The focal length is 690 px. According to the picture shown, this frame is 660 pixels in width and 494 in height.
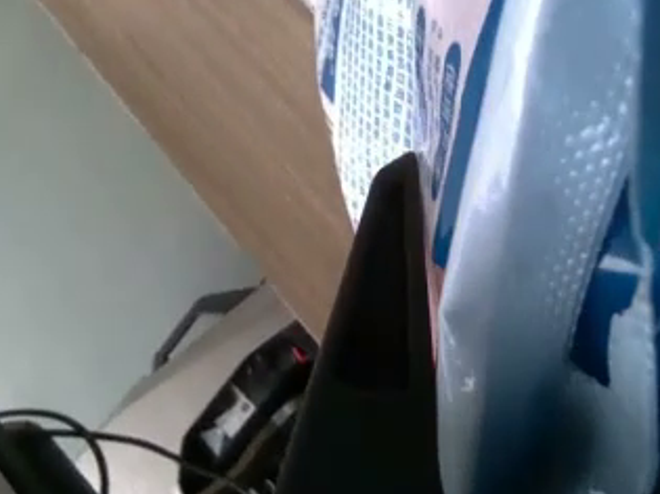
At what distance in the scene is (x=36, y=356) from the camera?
141.1 cm

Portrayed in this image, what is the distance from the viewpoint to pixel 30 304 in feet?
4.72

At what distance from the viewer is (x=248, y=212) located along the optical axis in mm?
440

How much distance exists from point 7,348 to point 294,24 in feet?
3.95

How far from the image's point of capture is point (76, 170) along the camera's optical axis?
1459 mm

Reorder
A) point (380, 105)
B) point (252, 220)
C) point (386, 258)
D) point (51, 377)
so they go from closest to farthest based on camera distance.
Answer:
point (386, 258) < point (380, 105) < point (252, 220) < point (51, 377)

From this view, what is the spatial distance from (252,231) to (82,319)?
106.4 cm

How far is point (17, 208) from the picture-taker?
149.1cm

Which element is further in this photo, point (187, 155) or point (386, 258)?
point (187, 155)

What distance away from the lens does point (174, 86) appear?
0.49 m

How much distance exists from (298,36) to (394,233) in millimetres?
378

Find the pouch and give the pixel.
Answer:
[562,206]

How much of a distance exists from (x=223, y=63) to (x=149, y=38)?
0.07 m

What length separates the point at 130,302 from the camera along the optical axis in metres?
1.37

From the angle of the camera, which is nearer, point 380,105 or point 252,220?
point 380,105

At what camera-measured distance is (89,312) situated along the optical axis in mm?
1395

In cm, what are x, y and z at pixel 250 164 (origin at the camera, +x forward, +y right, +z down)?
(44.7, -5.0, -5.4)

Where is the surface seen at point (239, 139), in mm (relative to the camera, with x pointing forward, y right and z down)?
(457, -58, -71)
